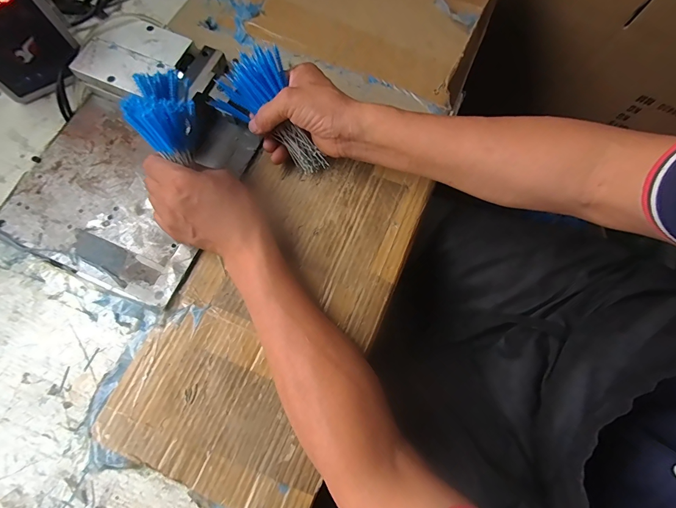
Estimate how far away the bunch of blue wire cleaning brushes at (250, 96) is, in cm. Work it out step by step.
Opposite edges: (255, 47), (312, 174)
Real size ≈ 15.7 cm
Apparent size = √((312 - 255)² + (174 - 47)²) = 139 px
Focal length ≈ 340 px
Distance = focal length · real size / apparent size = 340 · 15.7 / 139 = 38.4 cm
